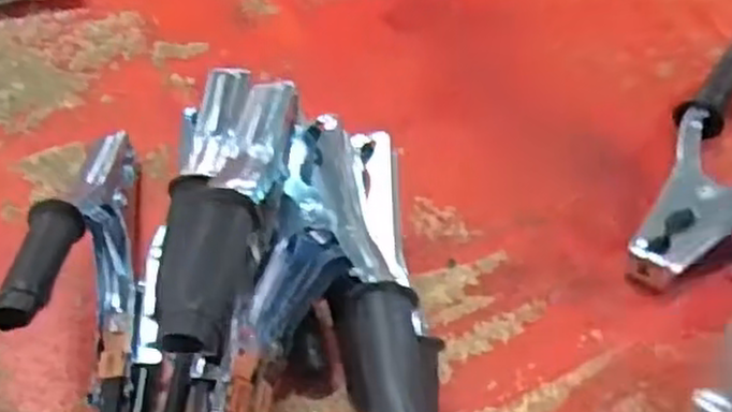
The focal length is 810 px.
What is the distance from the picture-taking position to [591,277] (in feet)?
1.295

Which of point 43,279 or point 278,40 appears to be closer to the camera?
point 43,279

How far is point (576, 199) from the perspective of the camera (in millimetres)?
420

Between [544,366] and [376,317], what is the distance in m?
0.128

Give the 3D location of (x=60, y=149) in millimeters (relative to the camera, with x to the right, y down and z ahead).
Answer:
(-156, -30, 399)

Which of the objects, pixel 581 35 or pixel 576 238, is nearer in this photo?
pixel 576 238

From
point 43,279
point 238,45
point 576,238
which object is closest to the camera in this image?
point 43,279

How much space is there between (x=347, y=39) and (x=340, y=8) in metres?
0.024

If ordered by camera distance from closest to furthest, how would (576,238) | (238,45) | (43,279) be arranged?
(43,279) → (576,238) → (238,45)

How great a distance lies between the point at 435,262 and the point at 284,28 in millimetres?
165

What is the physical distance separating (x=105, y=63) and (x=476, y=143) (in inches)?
7.93

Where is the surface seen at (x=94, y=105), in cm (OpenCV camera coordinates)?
(-14.4, -5.4, 42.0)

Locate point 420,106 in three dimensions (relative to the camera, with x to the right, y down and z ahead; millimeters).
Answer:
(26, -51, 444)

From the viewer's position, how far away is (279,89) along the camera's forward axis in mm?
349

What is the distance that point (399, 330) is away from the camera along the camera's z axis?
0.888 feet

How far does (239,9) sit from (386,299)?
25.7cm

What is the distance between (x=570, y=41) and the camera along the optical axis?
0.480m

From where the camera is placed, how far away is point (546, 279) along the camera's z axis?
1.289 ft

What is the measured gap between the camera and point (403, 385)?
0.847 feet

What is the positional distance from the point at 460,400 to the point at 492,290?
5.7 cm

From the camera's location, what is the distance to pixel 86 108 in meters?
0.418

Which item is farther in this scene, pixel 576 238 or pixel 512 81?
pixel 512 81

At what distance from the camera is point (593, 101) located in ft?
1.500
